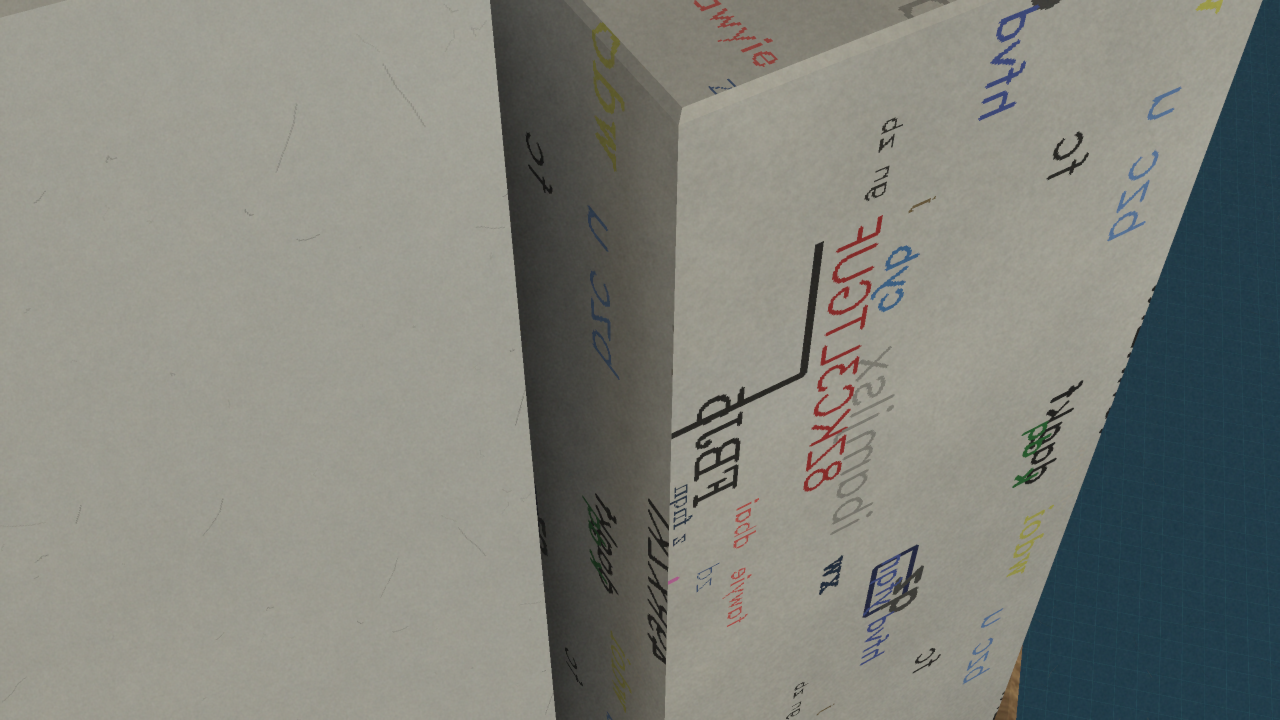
Does the point at (412, 666) lie beyond 12 cm of the camera? True or false? True.
Does the point at (65, 305) lie beyond 5 cm of the camera? True or false? True.
Does the point at (711, 199) lie beyond 10 cm of the camera? True or false? True.
Does the point at (599, 640) lie beyond 30 cm of the camera? True or false? False.
Does the point at (494, 304) lie beyond 7.5 cm of the camera? True or false? True.
Does the point at (675, 646) lie beyond 8.1 cm of the camera? True or false? True.
In this picture, how far from the camera is the point at (213, 518)? No need to be exact. 14 cm.
